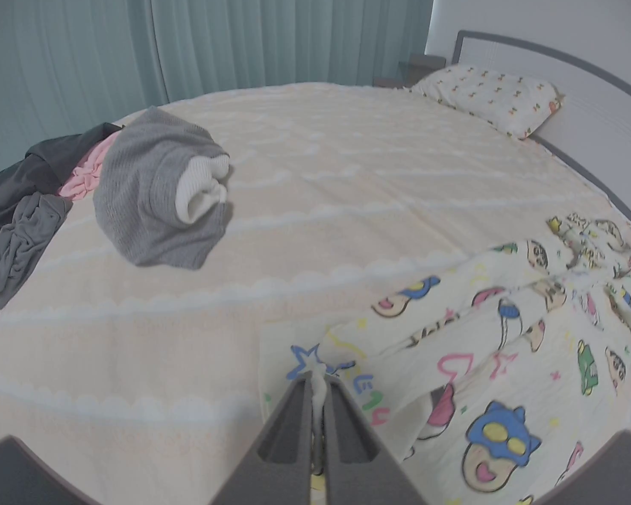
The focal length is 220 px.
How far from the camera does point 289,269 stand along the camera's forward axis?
169 mm

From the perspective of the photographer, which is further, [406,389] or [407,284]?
[407,284]

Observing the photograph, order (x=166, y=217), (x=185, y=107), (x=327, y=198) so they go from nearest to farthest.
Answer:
(x=166, y=217) → (x=327, y=198) → (x=185, y=107)

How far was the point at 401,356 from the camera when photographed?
3.88 inches

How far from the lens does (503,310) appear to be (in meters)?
0.11

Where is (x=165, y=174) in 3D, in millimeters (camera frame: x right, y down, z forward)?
(-119, -63, 151)

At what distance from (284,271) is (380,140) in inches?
12.81

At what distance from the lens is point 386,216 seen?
214 millimetres

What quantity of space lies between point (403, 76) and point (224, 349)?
190.6 centimetres

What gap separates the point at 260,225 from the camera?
0.20 meters

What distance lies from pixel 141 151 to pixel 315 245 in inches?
7.20

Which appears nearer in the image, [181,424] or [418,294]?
[181,424]

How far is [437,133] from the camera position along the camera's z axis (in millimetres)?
444

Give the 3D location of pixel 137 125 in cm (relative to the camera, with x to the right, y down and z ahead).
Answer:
(-24.1, -17.5, 22.6)

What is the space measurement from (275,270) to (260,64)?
55.72 inches

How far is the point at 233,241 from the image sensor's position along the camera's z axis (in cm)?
19.0

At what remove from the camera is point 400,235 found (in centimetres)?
19.6

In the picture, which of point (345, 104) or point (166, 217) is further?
point (345, 104)

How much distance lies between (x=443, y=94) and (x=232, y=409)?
50.29 inches

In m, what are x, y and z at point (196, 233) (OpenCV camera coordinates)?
(-0.102, -0.017, 0.177)

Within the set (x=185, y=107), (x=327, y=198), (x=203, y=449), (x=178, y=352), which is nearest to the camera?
(x=203, y=449)

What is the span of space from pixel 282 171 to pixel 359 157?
0.12 meters

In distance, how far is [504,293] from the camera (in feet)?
0.40
